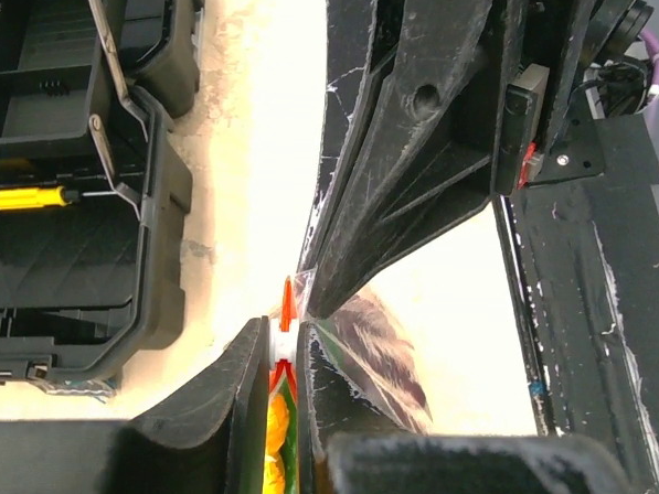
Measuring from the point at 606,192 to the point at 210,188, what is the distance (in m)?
0.348

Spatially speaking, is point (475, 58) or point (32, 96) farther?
point (32, 96)

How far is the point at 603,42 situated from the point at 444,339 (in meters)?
0.236

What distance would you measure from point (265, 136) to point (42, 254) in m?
0.246

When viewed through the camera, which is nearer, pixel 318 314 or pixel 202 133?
pixel 318 314

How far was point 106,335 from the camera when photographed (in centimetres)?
41.6

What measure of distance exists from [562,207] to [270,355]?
350mm

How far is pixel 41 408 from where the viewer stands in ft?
1.342

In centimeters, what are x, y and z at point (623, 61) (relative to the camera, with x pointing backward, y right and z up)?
(-41.9, 25.1, 16.0)

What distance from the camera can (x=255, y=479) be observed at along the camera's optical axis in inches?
4.21

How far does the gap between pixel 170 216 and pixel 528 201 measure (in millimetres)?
306

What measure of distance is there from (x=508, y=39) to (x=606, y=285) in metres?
0.322

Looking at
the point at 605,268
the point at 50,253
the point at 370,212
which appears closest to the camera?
the point at 370,212

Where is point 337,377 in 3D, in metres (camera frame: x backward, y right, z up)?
(-0.097, 0.001, -0.027)

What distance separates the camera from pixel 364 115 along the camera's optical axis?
142 millimetres

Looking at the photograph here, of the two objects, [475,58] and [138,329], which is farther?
[138,329]

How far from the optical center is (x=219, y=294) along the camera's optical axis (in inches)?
16.61

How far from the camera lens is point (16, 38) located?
1.146 ft

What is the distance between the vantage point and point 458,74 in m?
0.122

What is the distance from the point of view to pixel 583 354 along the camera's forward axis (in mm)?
375

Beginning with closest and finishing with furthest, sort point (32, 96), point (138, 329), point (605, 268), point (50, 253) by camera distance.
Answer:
point (138, 329) < point (32, 96) < point (605, 268) < point (50, 253)

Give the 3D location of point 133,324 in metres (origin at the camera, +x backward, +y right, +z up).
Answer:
(-0.308, -0.130, -0.051)

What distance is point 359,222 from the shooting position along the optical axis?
147mm
